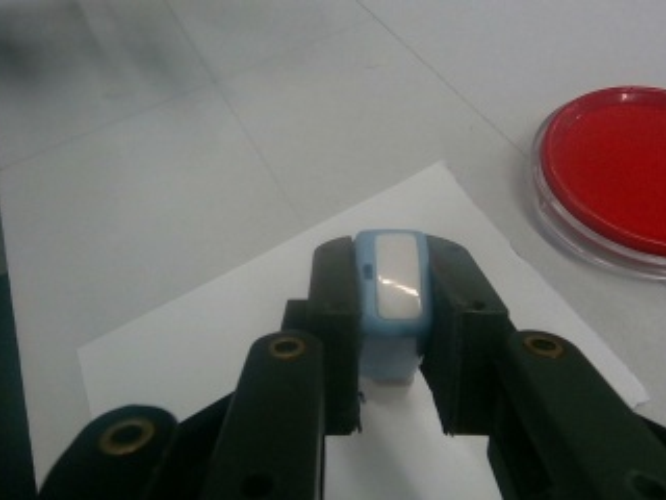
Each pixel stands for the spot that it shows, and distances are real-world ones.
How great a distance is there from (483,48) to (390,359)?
0.18 metres

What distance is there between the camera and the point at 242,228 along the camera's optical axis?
17.6cm

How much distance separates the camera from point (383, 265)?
9.2 cm

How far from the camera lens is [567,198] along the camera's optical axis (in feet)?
0.49

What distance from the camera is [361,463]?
127 mm

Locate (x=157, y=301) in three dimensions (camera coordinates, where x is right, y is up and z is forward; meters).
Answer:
(-0.063, -0.018, 0.163)

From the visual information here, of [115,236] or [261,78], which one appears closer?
[115,236]

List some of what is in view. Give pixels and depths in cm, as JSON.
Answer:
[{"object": "white paper sheet", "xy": [219, 321], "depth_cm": 15.5}]

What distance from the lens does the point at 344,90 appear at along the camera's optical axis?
8.31 inches

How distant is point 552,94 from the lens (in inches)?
7.68

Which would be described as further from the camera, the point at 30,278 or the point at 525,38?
the point at 525,38

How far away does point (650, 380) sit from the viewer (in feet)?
0.42

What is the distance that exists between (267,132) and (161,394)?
0.382 feet

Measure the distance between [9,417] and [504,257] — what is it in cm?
25.8

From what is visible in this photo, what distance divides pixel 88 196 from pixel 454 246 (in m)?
0.16

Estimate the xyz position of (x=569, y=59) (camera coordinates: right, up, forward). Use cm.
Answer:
(11.0, 8.9, 20.6)

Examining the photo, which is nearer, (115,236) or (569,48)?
(115,236)

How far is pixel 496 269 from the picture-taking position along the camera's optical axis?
0.503 feet
